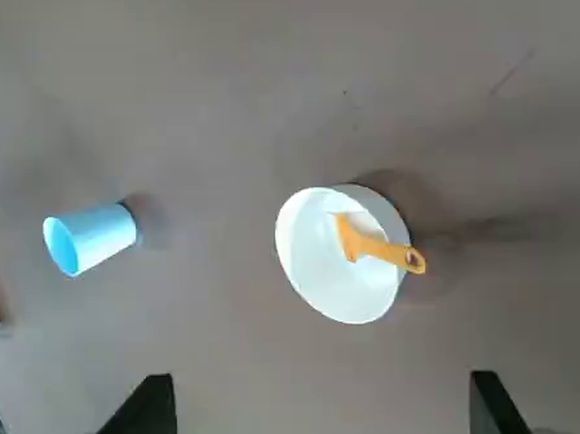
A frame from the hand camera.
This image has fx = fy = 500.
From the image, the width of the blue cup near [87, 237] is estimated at 0.06 m.
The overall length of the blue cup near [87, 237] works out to 0.10 m.
